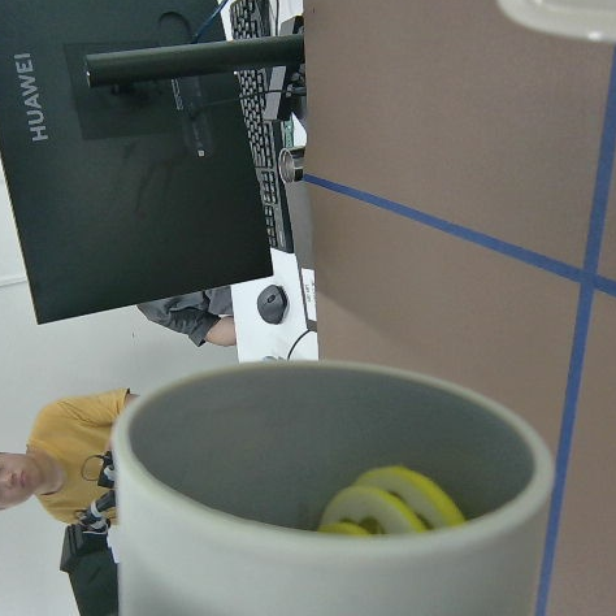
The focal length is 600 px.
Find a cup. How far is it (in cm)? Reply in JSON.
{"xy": [233, 456], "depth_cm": 15.1}
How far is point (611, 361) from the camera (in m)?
0.388
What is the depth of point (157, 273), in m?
0.769
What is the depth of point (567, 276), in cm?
40.6
